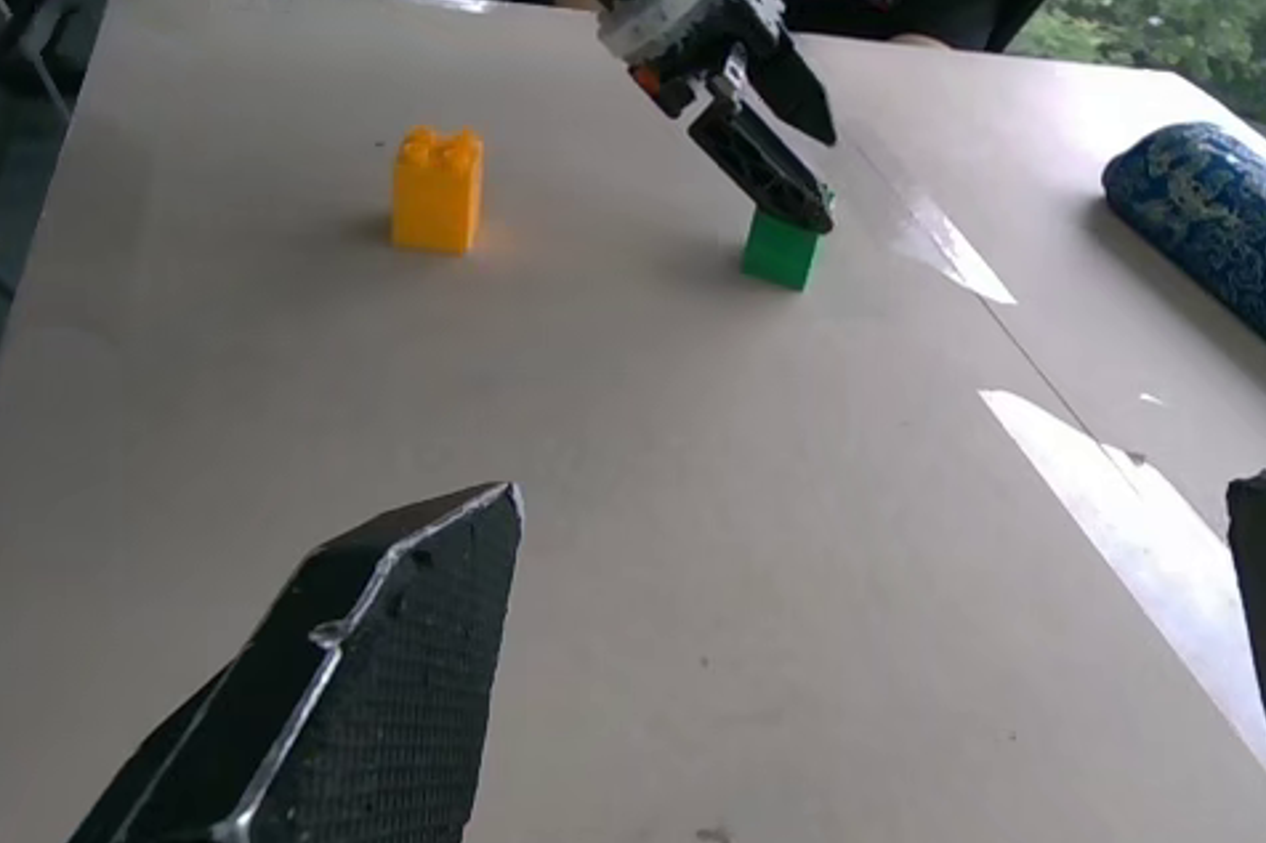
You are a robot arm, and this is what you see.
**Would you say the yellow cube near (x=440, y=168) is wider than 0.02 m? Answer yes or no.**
yes

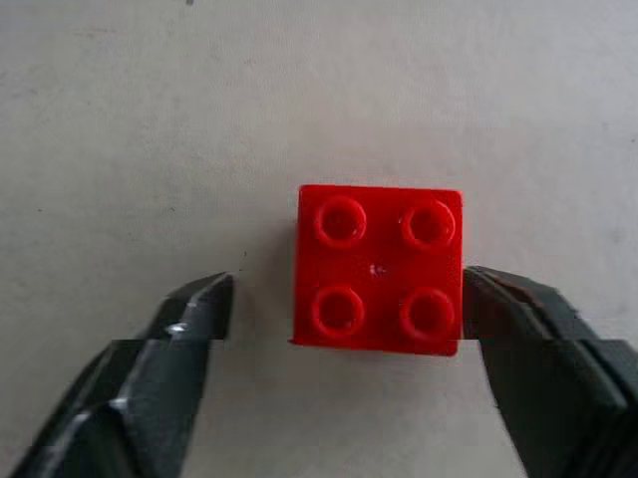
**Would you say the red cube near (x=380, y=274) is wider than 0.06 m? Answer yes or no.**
no

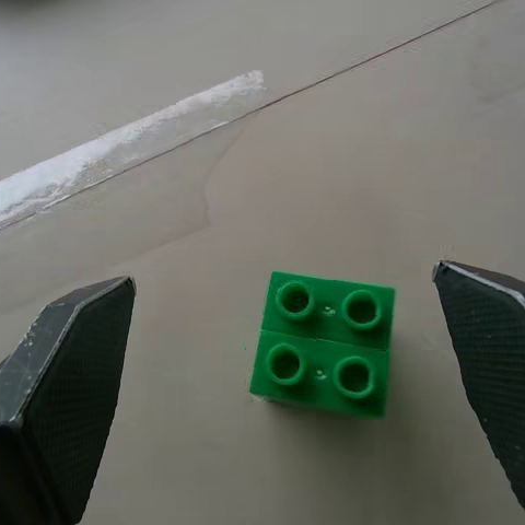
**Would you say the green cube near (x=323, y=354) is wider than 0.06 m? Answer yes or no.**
no

